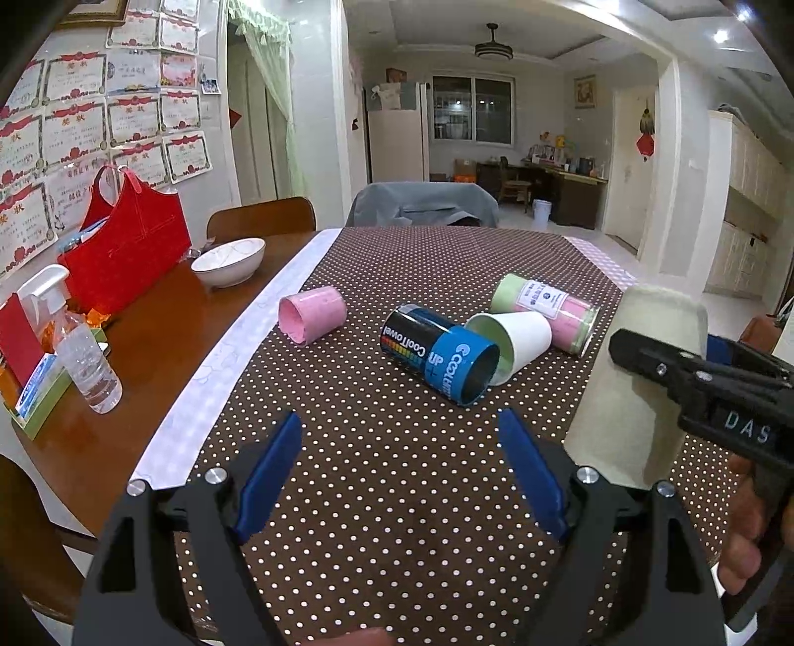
Test: the pink cup at <310, 315> width greater than 3 centimetres? Answer yes or no. -> Yes
In this image, which is closer: the pink cup at <310, 315> or the cloth at <387, 202>? Use a full sentence. -> Of the pink cup at <310, 315> and the cloth at <387, 202>, the one in front from the camera's view is the pink cup.
